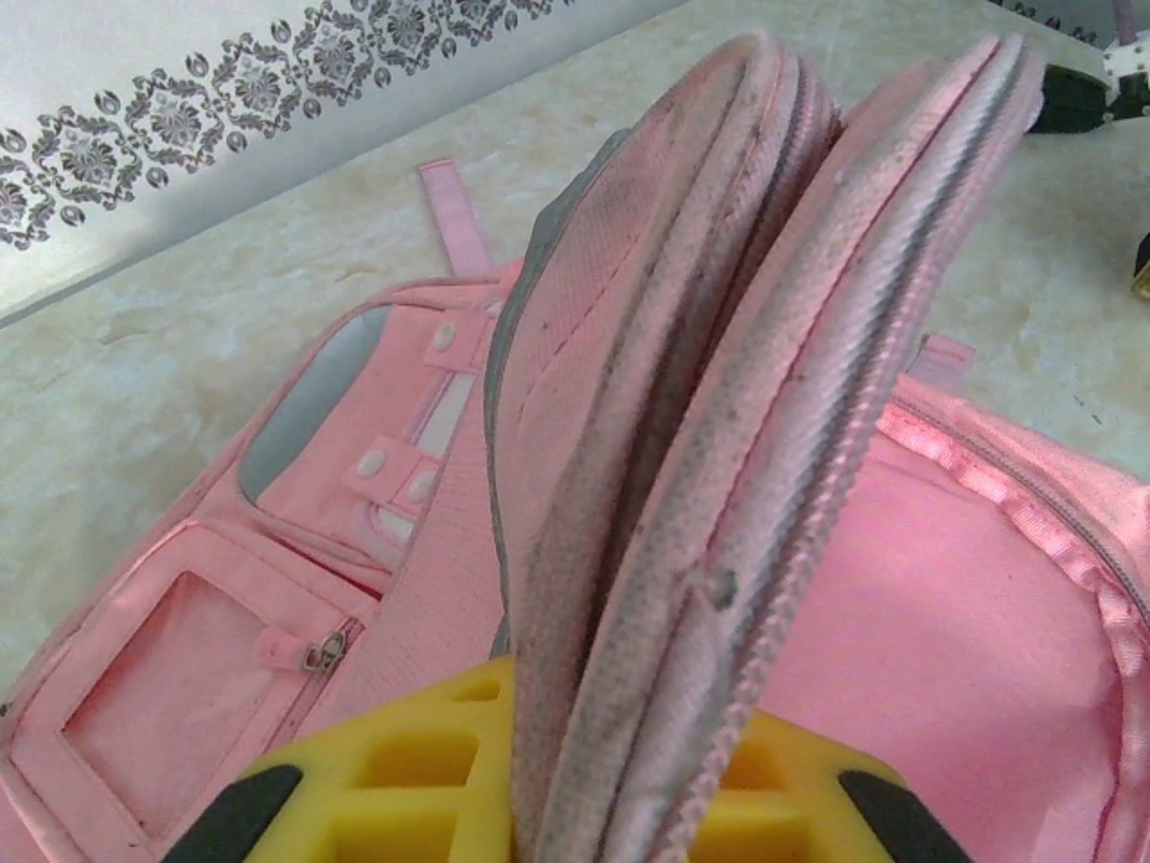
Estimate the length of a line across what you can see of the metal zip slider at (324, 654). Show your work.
Real size ≈ 1.8 cm
Edges: (307, 672), (345, 633)
Size in pixels = √((345 − 307)² + (672 − 633)²) = 54 px
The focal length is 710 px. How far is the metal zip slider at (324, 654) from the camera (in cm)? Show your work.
Distance from the camera = focal length × real size ÷ size in pixels = 710 × 1.8 ÷ 54 = 23.7 cm
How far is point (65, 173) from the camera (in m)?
0.45
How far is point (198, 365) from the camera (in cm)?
44.7
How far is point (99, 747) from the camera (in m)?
0.25
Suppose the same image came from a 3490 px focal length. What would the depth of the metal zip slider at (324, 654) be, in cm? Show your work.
Distance from the camera = focal length × real size ÷ size in pixels = 3490 × 1.8 ÷ 54 = 116.3 cm
